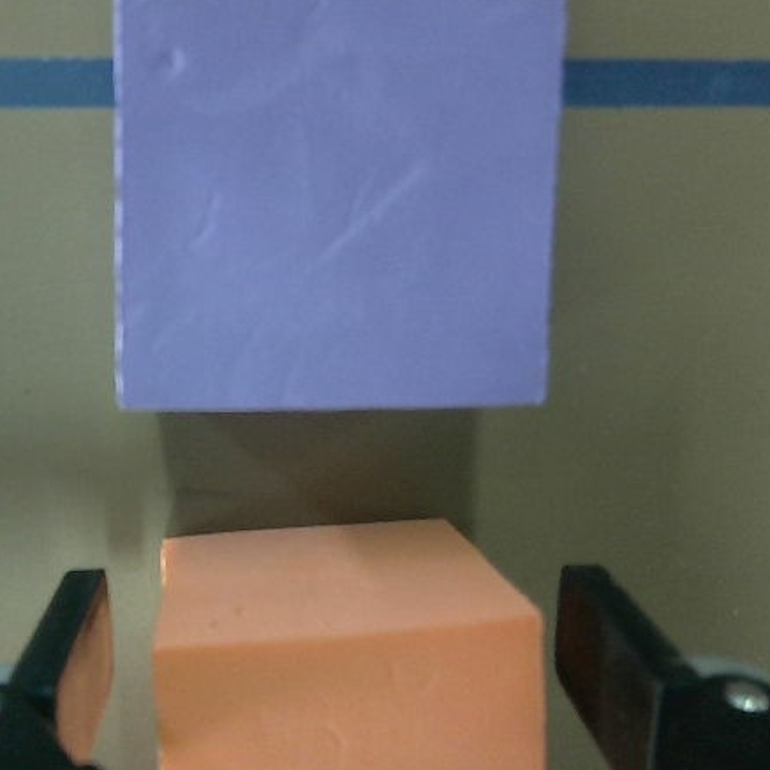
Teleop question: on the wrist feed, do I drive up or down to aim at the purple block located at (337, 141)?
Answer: up
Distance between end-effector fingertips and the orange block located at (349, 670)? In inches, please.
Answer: 1.5 inches
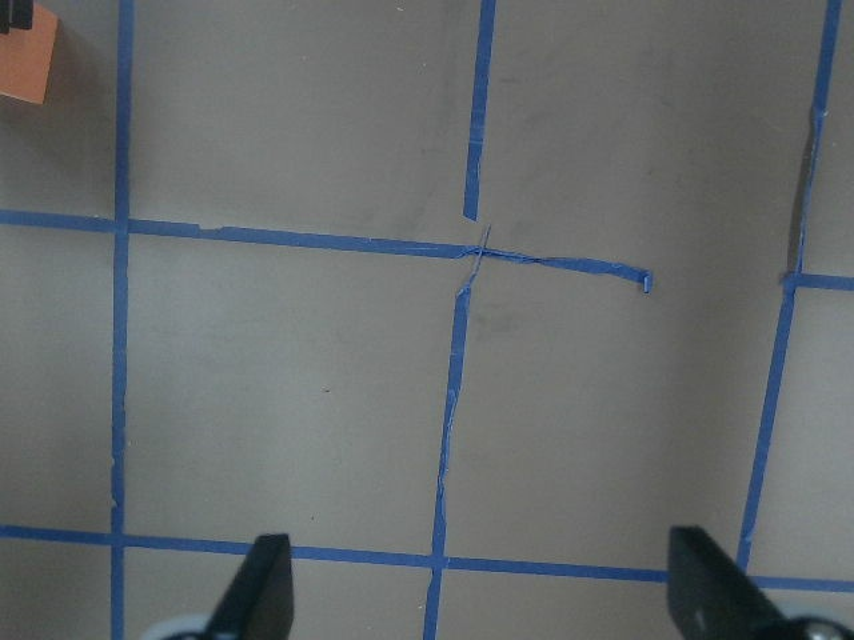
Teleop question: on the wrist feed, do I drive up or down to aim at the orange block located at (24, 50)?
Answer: up
